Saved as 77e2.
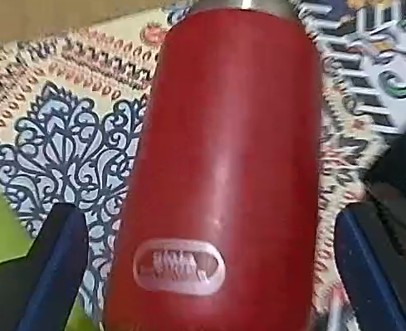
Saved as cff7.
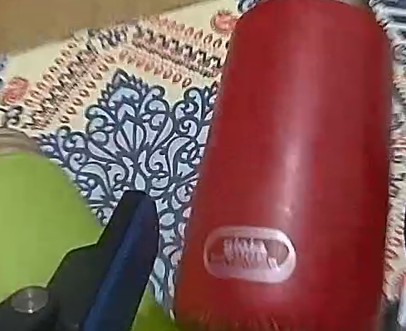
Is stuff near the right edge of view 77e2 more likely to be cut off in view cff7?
yes

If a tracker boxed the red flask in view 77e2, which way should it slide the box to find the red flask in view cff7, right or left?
right

